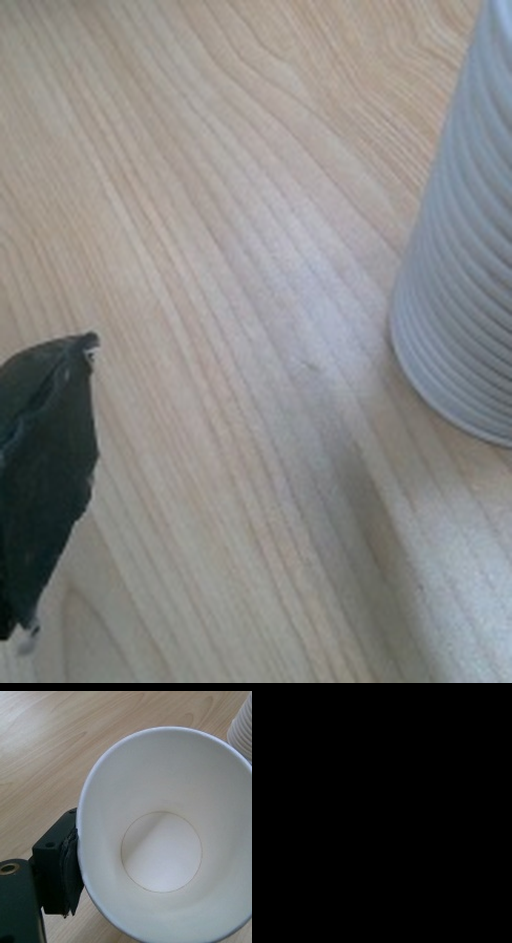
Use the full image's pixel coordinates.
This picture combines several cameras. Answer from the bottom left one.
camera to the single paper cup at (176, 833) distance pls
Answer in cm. Approximately 13.8 centimetres.
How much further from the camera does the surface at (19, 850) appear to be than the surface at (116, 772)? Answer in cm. Approximately 9.1 centimetres.
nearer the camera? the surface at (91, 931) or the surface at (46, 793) The surface at (91, 931).
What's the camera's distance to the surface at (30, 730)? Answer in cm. Approximately 24.2 centimetres.
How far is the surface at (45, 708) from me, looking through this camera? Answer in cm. Approximately 25.8 centimetres.
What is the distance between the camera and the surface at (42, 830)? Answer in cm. Approximately 19.4 centimetres.
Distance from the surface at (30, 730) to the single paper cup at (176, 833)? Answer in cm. Approximately 19.3 centimetres.
